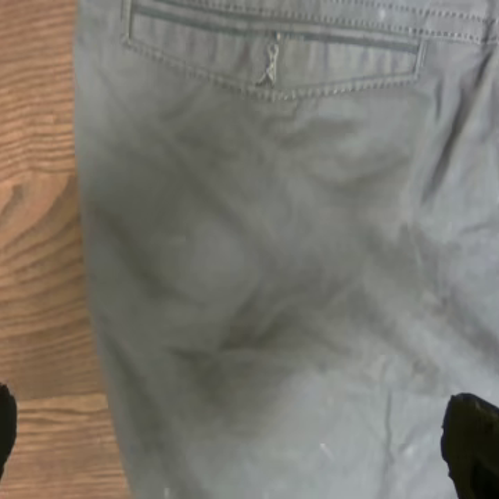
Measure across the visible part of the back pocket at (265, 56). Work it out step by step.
Real span ~ 13.8 cm
Edges: (127, 34), (414, 80)
Apparent span = sqrt((414 - 127)**2 + (80 - 34)**2) = 291 px
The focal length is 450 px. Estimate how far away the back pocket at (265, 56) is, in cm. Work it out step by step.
Distance = focal length * real span / apparent span = 450 * 13.8 / 291 = 21.3 cm
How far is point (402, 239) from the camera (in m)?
0.229
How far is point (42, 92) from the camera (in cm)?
22.1
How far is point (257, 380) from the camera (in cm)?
25.2
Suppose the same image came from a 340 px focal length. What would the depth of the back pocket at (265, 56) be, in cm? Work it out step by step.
Distance = focal length * real span / apparent span = 340 * 13.8 / 291 = 16.1 cm
